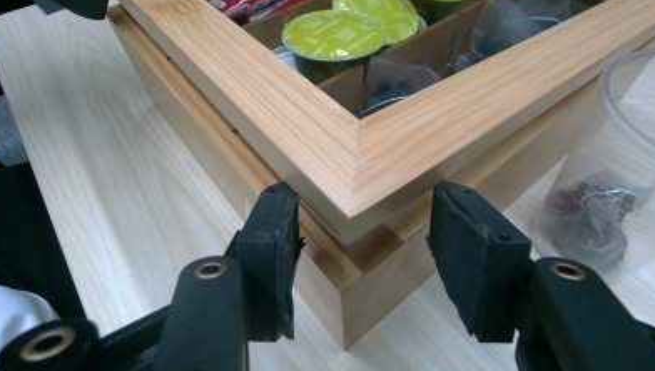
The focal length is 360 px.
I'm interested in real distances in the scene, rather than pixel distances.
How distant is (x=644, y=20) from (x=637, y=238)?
3.99 inches

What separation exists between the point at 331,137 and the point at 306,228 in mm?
27

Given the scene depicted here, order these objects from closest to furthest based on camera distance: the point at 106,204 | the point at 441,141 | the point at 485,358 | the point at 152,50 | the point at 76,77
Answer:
the point at 441,141, the point at 485,358, the point at 152,50, the point at 106,204, the point at 76,77

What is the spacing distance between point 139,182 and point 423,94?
0.641 feet

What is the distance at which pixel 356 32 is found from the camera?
0.177m

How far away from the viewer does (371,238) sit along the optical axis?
100 mm

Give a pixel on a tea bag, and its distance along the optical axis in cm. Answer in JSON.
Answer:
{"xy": [592, 209], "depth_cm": 14.7}

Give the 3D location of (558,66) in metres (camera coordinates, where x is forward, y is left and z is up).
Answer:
(0.129, -0.084, 0.043)

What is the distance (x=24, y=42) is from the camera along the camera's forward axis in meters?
0.342

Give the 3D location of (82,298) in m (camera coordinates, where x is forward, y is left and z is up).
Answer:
(0.188, 0.126, -0.058)

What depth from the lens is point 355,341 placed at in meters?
0.166

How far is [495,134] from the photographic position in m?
0.105

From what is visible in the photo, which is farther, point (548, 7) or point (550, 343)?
point (548, 7)

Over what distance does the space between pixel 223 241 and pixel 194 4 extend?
121 mm

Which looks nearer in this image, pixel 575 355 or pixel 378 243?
pixel 575 355

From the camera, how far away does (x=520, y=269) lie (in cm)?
6.8

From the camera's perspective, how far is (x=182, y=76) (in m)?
0.172

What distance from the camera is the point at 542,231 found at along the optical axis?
193 millimetres
